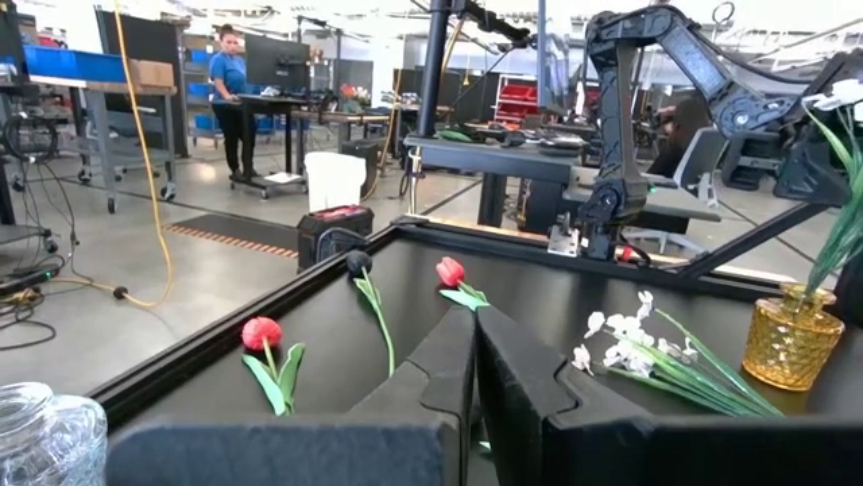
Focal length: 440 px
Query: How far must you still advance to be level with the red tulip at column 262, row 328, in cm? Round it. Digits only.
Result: 27
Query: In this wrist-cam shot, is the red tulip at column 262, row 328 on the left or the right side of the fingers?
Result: left
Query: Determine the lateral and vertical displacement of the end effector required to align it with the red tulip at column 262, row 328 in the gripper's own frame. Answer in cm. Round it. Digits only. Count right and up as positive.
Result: -18, -16
